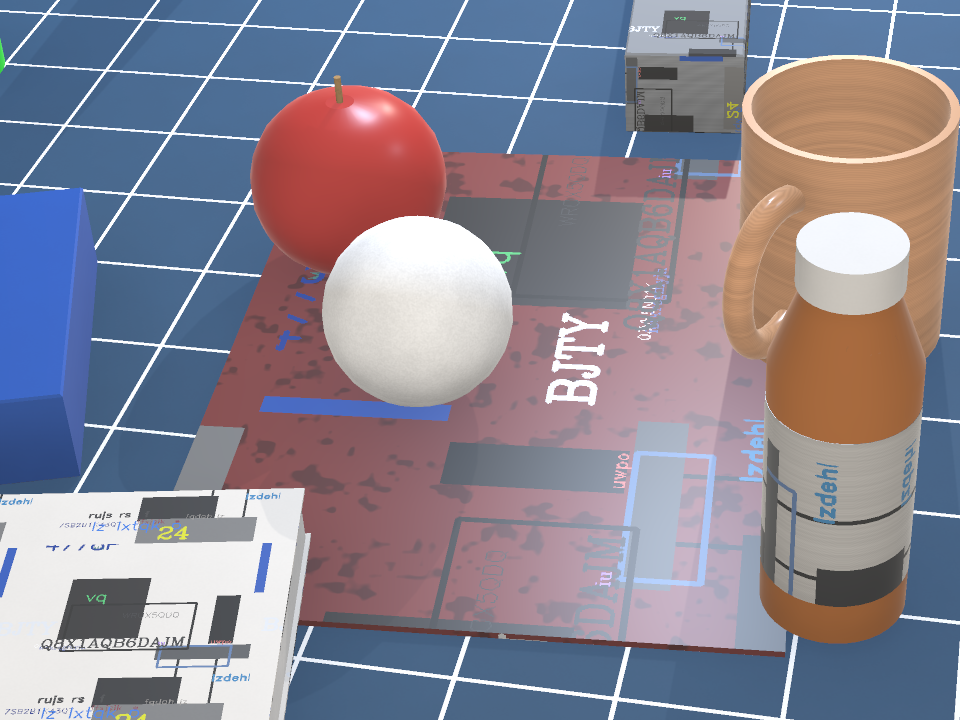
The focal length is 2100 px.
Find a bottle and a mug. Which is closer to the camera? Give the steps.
Bottle: at (841, 435), depth ≈ 57.2 cm
Mug: at (816, 186), depth ≈ 67.5 cm
Compare the depths: 57.2 < 67.5
Closer: bottle
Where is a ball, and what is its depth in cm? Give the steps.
Location: (417, 311)
Endpoints: (322, 311), (512, 311)
Span in pixels = 512 - 322 = 190 px
Physical span ≈ 6.3 cm
Depth = focal length × physical span / span in pixels = 2100 × 6.3 / 190 = 69.6 cm
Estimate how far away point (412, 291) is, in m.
0.679
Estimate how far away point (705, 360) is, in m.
0.734
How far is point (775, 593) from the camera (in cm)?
62.1
